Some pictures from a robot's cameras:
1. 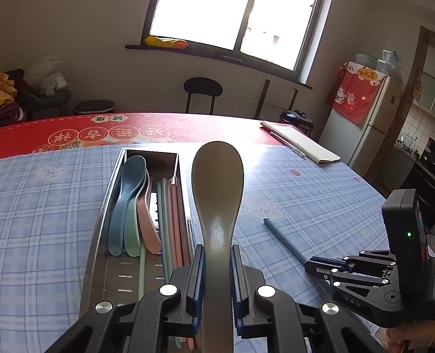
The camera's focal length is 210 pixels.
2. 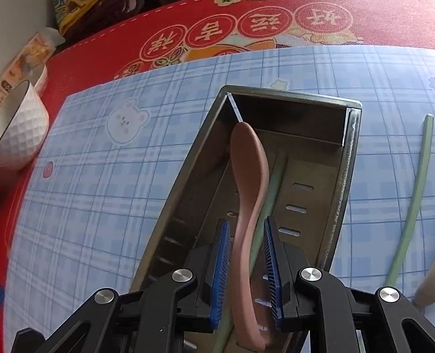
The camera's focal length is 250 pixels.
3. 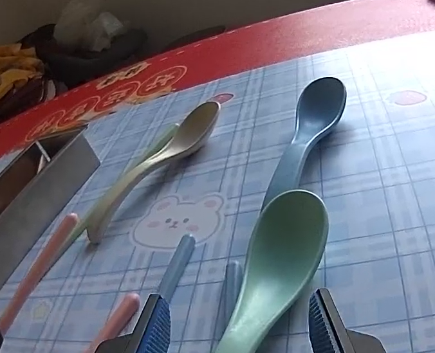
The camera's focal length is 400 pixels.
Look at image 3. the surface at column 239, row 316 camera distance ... 15.4 cm
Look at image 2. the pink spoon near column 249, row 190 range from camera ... 15.8 cm
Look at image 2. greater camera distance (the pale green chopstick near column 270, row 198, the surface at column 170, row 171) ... The surface at column 170, row 171
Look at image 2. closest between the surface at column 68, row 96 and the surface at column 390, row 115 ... The surface at column 390, row 115
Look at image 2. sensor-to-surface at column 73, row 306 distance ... 18.3 cm
